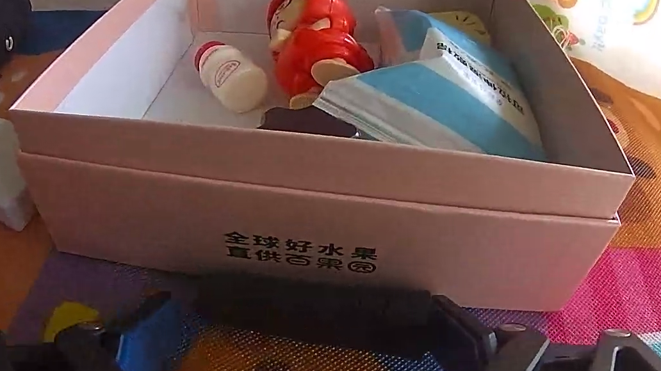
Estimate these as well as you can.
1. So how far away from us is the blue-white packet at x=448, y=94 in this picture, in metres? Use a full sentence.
The blue-white packet at x=448, y=94 has a depth from the camera of 0.165 m.
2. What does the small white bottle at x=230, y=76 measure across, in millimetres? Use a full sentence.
The physical width of the small white bottle at x=230, y=76 comes out to 26 mm.
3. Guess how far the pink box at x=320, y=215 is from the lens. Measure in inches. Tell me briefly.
The depth of the pink box at x=320, y=215 is 5.3 in.
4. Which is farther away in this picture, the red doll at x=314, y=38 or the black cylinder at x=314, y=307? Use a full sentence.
Depth comparison of the red doll at x=314, y=38 and the black cylinder at x=314, y=307: the farther is the red doll.
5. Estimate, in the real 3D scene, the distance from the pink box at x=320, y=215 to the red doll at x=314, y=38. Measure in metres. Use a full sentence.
In the real scene, the pink box at x=320, y=215 and the red doll at x=314, y=38 are separated by 0.114 m, point to point.
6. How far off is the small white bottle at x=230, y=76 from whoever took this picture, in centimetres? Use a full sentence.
The camera is separated from the small white bottle at x=230, y=76 by 22.5 cm.
